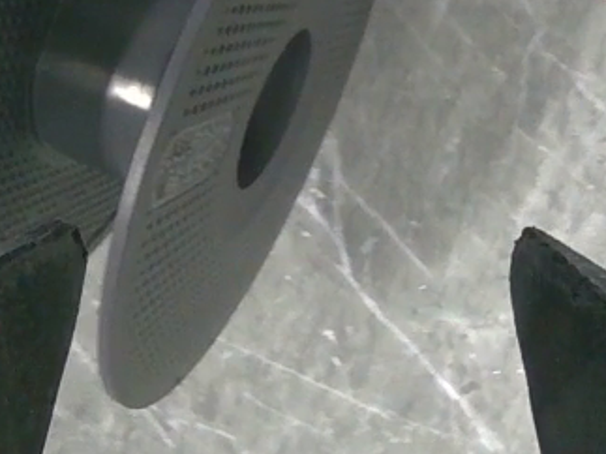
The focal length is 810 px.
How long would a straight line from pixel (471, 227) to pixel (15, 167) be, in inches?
7.7 in
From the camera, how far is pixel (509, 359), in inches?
14.4 in
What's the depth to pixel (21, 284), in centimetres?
12.2 cm
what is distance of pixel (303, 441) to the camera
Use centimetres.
40.4 cm
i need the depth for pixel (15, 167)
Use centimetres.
24.5 cm
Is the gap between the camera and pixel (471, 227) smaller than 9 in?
no
